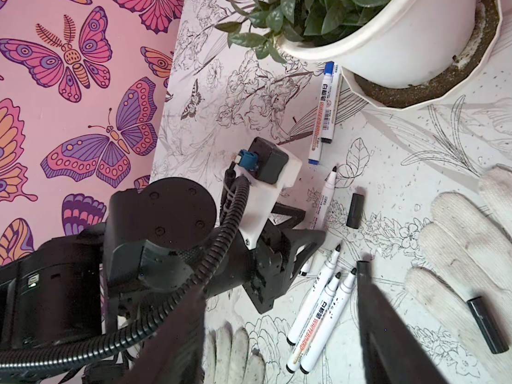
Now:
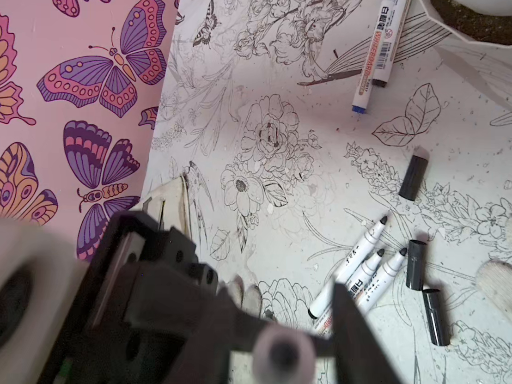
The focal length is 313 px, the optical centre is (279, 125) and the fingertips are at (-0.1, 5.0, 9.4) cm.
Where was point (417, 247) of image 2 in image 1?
[362, 265]
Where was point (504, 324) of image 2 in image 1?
[426, 316]
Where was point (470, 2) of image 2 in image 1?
[376, 81]
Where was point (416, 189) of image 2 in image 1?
[358, 220]
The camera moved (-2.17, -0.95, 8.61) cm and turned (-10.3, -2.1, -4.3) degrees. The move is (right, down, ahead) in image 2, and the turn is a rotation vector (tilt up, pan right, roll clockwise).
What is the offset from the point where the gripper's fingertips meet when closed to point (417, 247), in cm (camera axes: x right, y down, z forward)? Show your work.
Same point in image 1: (362, 265)
Lens distortion: small
With the camera's turn undone = (362, 265) rotated by (10.3, 2.1, 4.3) degrees = (361, 209)
Disparity in x = 361 - 417 = -56 px
Pixels from centre = 361 - 279 = 82 px
Depth = (focal length * move right - pixels from centre * move ahead) / disparity = (313 * (-2.17) - 82 * 8.61) / (-56) = (-679.21 - 706.02) / (-56) = -1385.23 / (-56) = 24.7 cm
Right of the camera ~ 10.9 cm
Down from the camera ~ 9.0 cm
Offset = (right, down, depth) - fingertips = (10.9, 9.0, 24.7) - (-0.1, 5.0, 9.4) = (11.0, 4.0, 15.3) cm
Between the fingers? no
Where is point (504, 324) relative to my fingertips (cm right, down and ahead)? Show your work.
Same point in image 1: (426, 316)
Lens distortion: small
With the camera's turn undone = (426, 316) rotated by (10.3, 2.1, 4.3) degrees = (415, 258)
Disparity in x = 415 - 504 = -89 px
Pixels from centre = 415 - 279 = 136 px
Depth = (focal length * move right - pixels from centre * move ahead) / disparity = (313 * (-2.17) - 136 * 8.61) / (-89) = (-679.21 - 1170.96) / (-89) = -1850.17 / (-89) = 20.8 cm
Right of the camera ~ 15.0 cm
Down from the camera ~ 12.4 cm
Offset = (right, down, depth) - fingertips = (15.0, 12.4, 20.8) - (-0.1, 5.0, 9.4) = (15.1, 7.4, 11.4) cm
Between the fingers? no
